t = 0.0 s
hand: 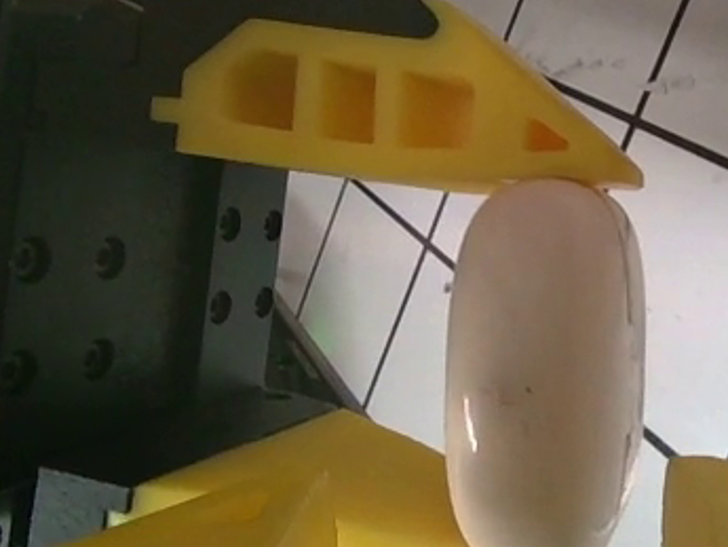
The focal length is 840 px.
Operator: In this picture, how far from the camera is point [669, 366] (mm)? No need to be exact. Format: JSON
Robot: {"estimate_mm": 291}
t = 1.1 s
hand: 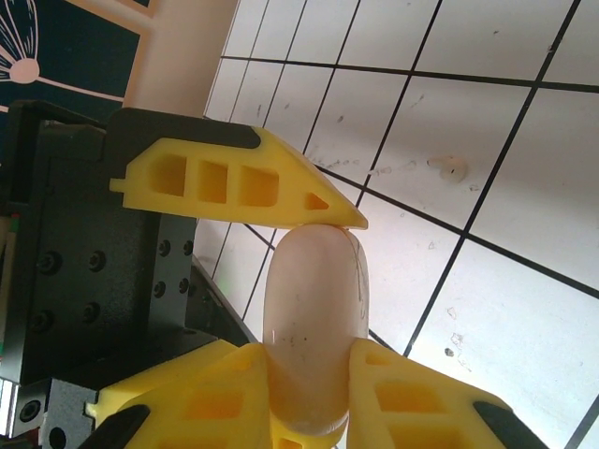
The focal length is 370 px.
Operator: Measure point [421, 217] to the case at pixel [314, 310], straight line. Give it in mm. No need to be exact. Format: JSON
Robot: {"estimate_mm": 207}
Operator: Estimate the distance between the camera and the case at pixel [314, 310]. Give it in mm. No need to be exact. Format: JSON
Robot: {"estimate_mm": 84}
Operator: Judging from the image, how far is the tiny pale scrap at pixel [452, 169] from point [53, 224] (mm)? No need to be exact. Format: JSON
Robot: {"estimate_mm": 235}
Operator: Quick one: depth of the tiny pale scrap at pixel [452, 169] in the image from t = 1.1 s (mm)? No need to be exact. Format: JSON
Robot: {"estimate_mm": 254}
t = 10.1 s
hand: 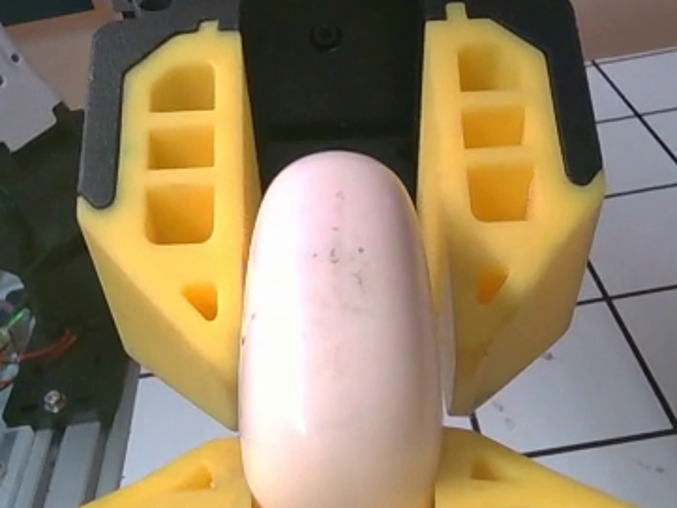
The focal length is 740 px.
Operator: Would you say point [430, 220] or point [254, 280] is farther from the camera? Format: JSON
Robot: {"estimate": "point [430, 220]"}
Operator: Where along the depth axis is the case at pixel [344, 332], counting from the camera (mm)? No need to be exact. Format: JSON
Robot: {"estimate_mm": 75}
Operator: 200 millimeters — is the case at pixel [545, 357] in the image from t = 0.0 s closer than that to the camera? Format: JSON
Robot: {"estimate": true}
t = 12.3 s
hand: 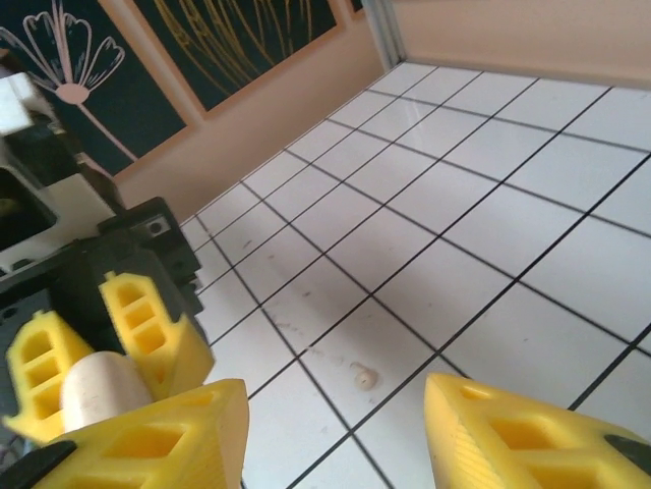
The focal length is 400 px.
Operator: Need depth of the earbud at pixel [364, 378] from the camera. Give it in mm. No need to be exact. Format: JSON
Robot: {"estimate_mm": 353}
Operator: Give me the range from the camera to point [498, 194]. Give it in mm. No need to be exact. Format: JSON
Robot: {"estimate_mm": 447}
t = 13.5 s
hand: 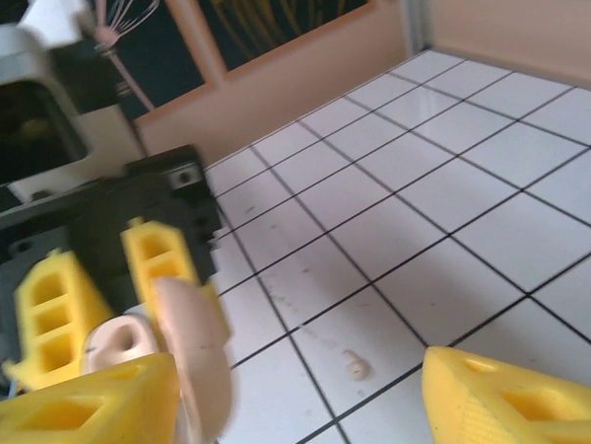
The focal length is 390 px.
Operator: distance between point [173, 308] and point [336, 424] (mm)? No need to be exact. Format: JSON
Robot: {"estimate_mm": 259}
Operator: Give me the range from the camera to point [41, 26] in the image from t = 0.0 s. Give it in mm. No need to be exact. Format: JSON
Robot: {"estimate_mm": 123}
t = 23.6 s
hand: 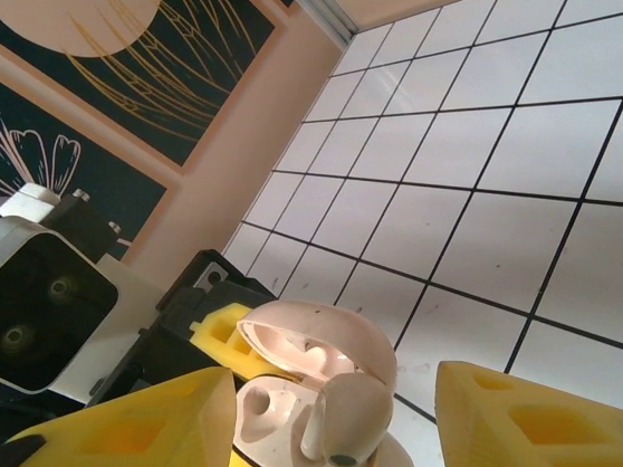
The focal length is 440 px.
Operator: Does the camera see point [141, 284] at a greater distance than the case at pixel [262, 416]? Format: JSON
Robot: {"estimate": true}
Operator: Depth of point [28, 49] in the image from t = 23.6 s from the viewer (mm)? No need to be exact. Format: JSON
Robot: {"estimate_mm": 606}
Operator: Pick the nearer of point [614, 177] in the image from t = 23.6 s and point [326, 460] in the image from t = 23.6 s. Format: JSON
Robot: {"estimate": "point [326, 460] in the image from t = 23.6 s"}
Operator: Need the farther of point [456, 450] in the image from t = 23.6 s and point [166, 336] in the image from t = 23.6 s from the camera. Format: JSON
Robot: {"estimate": "point [166, 336] in the image from t = 23.6 s"}
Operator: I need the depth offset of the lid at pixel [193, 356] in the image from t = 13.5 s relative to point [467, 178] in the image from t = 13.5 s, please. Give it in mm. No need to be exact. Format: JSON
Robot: {"estimate_mm": -374}
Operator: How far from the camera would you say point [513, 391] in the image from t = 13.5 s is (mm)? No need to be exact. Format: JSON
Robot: {"estimate_mm": 69}
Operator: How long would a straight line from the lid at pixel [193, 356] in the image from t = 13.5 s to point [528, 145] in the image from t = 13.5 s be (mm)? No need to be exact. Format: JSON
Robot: {"estimate_mm": 510}
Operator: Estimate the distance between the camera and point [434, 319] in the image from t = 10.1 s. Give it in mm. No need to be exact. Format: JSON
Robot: {"estimate_mm": 82}
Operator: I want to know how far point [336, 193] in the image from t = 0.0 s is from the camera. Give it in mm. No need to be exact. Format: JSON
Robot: {"estimate_mm": 517}
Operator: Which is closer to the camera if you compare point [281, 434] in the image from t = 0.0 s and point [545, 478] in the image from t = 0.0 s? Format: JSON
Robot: {"estimate": "point [545, 478] in the image from t = 0.0 s"}
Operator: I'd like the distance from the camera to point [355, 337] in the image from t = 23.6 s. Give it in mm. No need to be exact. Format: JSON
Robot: {"estimate_mm": 102}
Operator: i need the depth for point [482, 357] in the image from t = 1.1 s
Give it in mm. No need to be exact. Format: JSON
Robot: {"estimate_mm": 223}
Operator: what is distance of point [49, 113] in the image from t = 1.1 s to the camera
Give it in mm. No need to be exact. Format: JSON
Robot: {"estimate_mm": 107}
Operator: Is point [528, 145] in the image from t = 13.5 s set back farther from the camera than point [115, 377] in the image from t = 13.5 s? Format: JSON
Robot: {"estimate": true}
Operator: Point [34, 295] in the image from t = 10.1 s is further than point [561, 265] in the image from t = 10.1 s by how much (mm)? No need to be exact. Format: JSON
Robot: {"estimate_mm": 364}
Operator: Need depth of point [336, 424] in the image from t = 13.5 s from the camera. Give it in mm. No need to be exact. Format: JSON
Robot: {"estimate_mm": 314}
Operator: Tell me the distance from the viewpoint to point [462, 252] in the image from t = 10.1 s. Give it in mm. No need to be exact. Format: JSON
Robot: {"estimate_mm": 108}
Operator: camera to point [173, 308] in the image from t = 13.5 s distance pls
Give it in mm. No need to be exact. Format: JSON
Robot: {"estimate_mm": 108}
